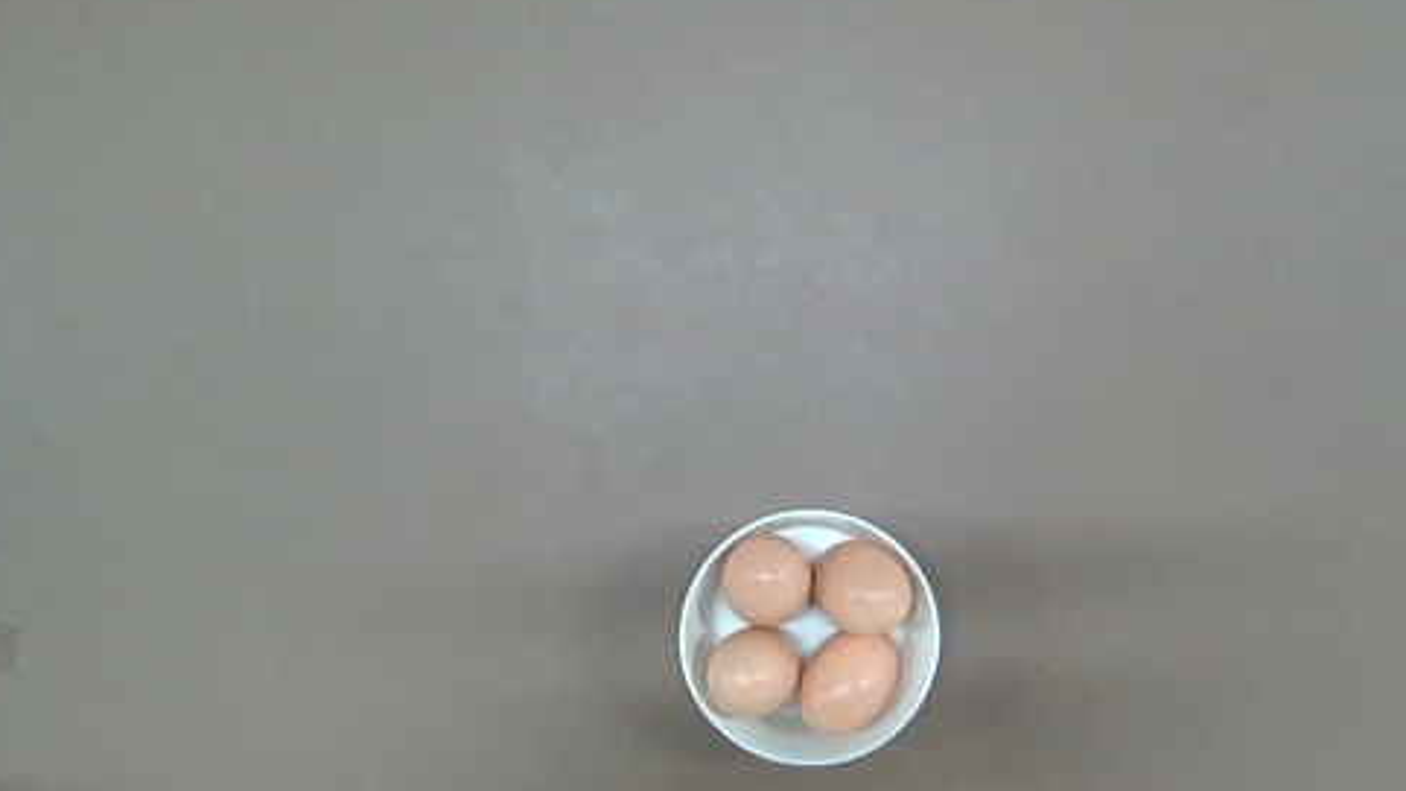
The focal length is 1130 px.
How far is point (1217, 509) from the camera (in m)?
0.57
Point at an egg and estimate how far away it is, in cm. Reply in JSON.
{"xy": [850, 675], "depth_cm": 51.7}
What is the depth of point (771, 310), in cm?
55.2
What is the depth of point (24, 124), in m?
0.54
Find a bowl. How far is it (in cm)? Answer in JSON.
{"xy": [780, 739], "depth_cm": 53.0}
